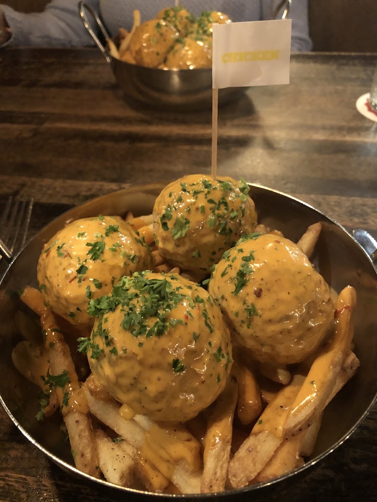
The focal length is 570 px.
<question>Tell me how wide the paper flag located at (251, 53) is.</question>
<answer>3.5 cm</answer>
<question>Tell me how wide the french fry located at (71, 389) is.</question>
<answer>0.9 cm</answer>
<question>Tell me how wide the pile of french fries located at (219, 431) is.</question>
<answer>12.6 cm</answer>
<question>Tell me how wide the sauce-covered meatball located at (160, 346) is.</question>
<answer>5.9 cm</answer>
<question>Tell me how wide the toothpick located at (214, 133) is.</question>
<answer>0.2 cm</answer>
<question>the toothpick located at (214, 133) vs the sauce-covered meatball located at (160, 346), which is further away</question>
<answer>the toothpick</answer>
